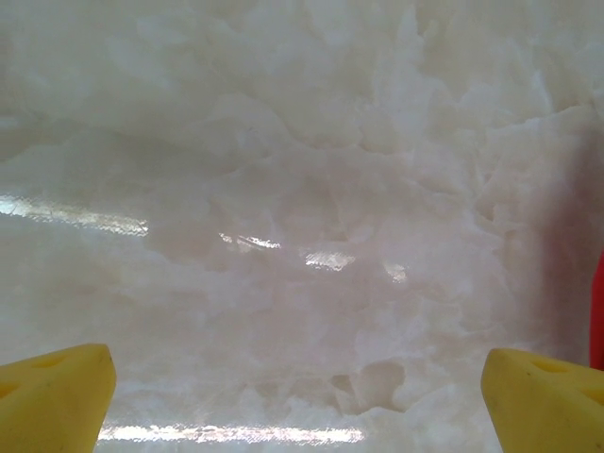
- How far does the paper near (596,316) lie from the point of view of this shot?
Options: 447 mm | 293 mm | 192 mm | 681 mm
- 192 mm
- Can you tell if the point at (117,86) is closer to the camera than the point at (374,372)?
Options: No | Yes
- Yes
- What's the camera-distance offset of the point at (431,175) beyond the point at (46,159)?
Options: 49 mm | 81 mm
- 49 mm
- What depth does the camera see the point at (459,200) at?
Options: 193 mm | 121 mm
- 193 mm
